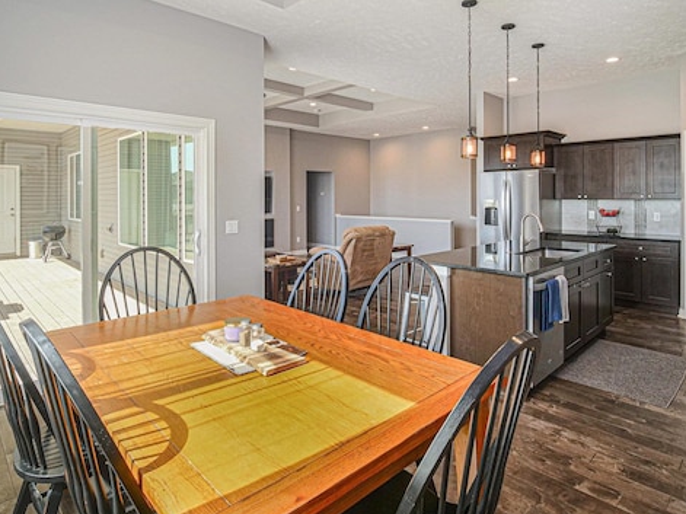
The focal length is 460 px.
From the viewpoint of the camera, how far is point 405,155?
33.3 ft

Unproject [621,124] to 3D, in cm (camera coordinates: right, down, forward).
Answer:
(366, -174, 573)

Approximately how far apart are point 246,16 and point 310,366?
10.3ft

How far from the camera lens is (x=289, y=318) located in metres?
2.33

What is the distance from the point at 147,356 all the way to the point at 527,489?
5.90ft

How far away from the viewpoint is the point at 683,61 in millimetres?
4801

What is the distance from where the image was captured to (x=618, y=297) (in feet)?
18.6

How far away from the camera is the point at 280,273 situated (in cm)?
566

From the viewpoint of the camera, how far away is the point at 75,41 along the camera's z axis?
3156mm

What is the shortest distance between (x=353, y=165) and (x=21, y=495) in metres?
9.43

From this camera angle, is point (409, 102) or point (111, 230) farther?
point (409, 102)

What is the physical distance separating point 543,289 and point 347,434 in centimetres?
242

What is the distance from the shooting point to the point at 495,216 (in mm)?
6056

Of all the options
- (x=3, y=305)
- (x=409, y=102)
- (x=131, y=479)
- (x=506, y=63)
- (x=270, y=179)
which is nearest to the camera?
(x=131, y=479)

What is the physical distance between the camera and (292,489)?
974 mm

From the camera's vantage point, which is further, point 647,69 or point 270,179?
point 270,179

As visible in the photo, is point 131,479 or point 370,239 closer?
point 131,479

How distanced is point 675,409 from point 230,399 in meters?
2.96

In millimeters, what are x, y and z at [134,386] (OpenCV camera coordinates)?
(-666, 415, 1517)

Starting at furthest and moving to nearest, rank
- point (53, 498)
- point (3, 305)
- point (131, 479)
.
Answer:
point (3, 305), point (53, 498), point (131, 479)

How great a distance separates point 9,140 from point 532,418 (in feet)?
12.6

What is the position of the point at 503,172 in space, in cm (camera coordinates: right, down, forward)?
(215, -113, 593)

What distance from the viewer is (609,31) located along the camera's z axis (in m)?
4.06
